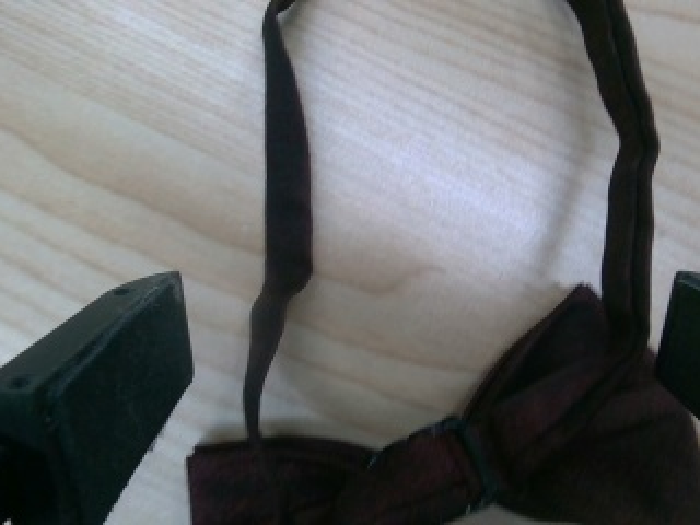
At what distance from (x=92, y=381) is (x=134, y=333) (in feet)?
0.037

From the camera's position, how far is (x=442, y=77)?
12.3 centimetres

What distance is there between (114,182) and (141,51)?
3.5 cm

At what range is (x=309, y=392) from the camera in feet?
0.412

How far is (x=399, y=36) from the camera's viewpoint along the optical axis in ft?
0.404

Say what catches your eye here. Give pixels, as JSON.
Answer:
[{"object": "bow tie", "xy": [447, 460]}]

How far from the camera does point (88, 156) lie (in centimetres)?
12.8

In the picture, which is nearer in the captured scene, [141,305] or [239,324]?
[141,305]

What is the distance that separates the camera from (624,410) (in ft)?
0.325

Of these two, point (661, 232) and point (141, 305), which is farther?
point (661, 232)

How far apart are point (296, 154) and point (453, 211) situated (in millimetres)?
43

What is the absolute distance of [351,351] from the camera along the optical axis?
125mm

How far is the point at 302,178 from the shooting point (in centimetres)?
12.5

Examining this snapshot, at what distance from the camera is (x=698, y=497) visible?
98mm

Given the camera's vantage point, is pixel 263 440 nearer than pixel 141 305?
No

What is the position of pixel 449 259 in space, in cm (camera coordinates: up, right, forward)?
(0.1, 2.6, 12.3)

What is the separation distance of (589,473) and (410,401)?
45 mm

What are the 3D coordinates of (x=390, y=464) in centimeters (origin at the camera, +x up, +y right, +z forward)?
(-4.6, 0.9, 10.9)
